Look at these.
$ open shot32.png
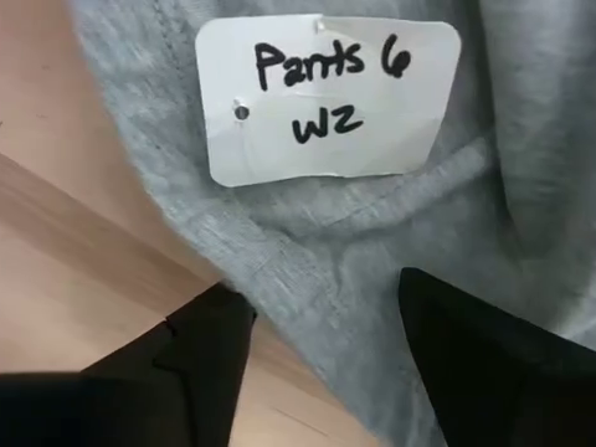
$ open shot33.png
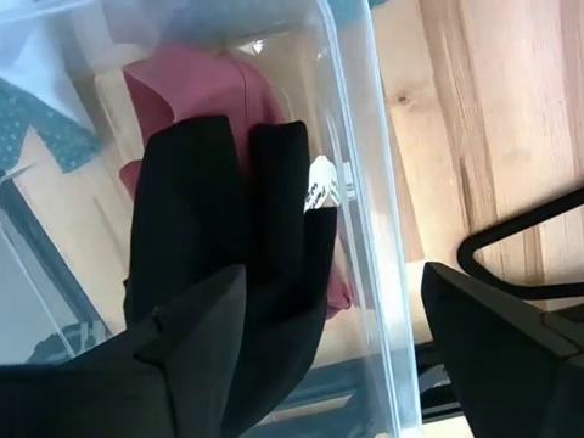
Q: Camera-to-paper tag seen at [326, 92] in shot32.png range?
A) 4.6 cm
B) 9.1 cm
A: B)
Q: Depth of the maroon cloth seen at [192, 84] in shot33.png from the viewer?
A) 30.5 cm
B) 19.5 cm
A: B)
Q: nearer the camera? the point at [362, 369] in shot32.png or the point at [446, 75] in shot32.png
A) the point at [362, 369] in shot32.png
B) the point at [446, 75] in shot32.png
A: B)
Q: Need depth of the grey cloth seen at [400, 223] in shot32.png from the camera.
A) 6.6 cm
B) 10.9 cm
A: B)
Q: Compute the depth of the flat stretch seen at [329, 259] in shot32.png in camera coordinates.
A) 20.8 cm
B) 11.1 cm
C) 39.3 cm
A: B)
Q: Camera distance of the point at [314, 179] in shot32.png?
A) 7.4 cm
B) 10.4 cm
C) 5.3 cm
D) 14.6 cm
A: B)
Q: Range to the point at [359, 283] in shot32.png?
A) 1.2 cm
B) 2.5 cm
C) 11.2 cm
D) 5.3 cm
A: C)
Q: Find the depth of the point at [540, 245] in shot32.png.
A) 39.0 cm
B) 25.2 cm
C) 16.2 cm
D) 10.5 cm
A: D)
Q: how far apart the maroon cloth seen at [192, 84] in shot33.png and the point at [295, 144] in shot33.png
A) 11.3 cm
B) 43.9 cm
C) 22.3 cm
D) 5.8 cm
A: D)
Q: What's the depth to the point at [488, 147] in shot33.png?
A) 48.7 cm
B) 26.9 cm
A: B)
